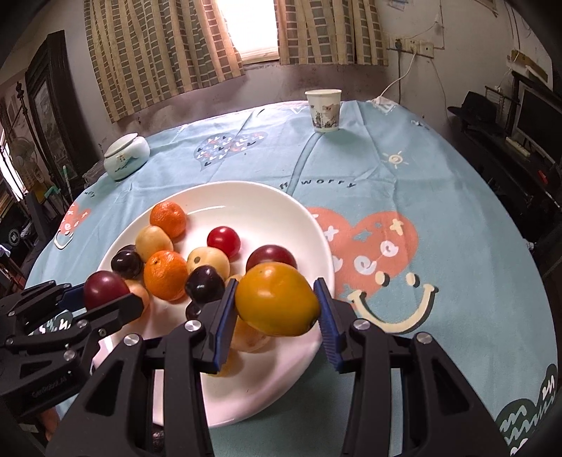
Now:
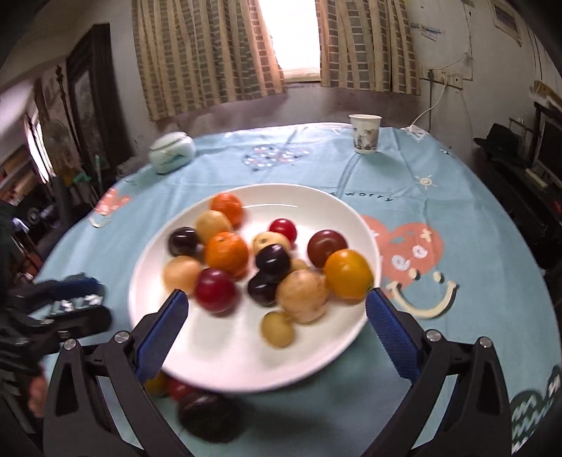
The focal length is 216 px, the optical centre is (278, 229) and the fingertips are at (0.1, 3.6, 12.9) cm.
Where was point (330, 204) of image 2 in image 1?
[277, 201]
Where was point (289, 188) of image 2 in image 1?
[233, 186]
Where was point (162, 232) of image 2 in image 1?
[111, 250]
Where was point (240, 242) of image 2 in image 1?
[176, 262]
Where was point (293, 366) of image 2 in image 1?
[242, 396]
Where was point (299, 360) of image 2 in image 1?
[248, 390]
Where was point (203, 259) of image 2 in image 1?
[144, 283]
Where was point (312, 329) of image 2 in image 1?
[260, 355]
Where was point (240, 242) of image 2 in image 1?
[176, 261]
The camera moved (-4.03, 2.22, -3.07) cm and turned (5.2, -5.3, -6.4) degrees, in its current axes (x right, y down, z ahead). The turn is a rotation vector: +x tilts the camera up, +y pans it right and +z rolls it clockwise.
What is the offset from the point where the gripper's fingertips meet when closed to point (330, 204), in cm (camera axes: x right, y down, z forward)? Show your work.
Match in image 1: (277, 201)
Lens distortion: small
Without the rotation = (277, 201) rotated by (-5.2, 5.3, 6.4) degrees = (299, 222)
Parallax in x = 299 - 330 = -31 px
Pixels from centre = 299 - 278 = 21 px
Depth = (focal length × move right - pixels from centre × move ahead) / parallax = (216 × (-4.03) - 21 × (-3.07)) / (-31) = (-870.48 - (-64.47)) / (-31) = -806.01 / (-31) = 26.0 cm
Right of the camera ≈ 6.4 cm
Down from the camera ≈ -3.2 cm
Offset = (right, down, depth) - fingertips = (6.4, -3.2, 26.0) - (0.1, 3.6, 12.9) = (6.3, -6.8, 13.1) cm
Would the fingertips close on that exact spot? no
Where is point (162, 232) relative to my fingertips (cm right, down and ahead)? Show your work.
Match in image 1: (111, 250)
Lens distortion: too large to triangulate
Depth by eye ≈ 25.1 cm
Right of the camera ≈ -15.0 cm
Down from the camera ≈ 0.3 cm
Offset = (right, down, depth) - fingertips = (-15.0, 0.3, 25.1) - (0.1, 3.6, 12.9) = (-15.1, -3.3, 12.2) cm
Would the fingertips close on that exact spot? no
